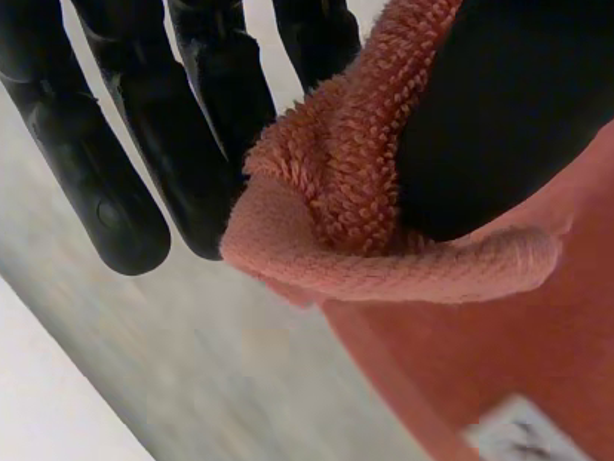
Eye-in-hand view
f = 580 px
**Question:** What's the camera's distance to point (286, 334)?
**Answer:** 0.581 m

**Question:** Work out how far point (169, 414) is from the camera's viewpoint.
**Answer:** 0.595 m

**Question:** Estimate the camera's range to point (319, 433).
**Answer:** 0.564 m

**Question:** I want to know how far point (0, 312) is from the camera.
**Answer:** 0.620 m

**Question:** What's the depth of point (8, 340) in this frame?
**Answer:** 0.604 m

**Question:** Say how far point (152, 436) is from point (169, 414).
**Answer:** 0.031 m

